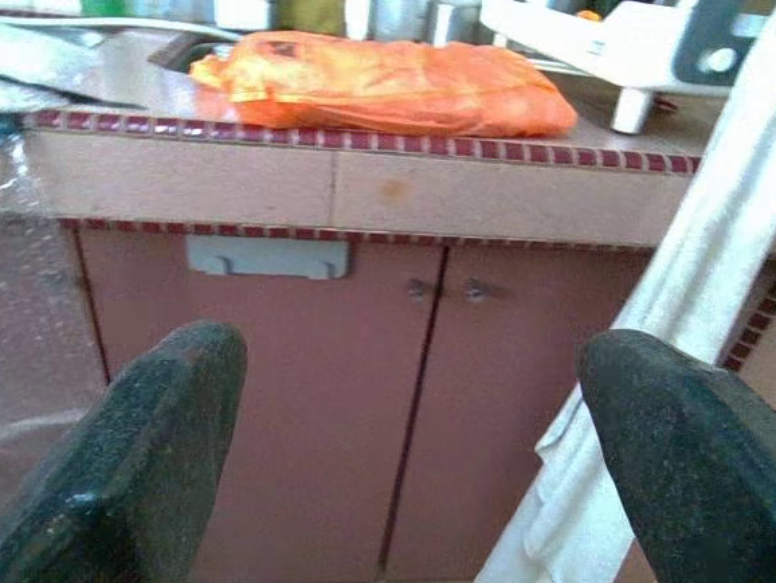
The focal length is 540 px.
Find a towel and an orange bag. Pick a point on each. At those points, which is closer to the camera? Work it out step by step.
Towel: at (688, 289), depth: about 44.1 cm
Orange bag: at (376, 85), depth: about 39.4 cm
Depths: 39.4 < 44.1
Closer to the camera: orange bag
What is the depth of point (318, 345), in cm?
57.2
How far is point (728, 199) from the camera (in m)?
0.401
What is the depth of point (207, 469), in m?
0.080
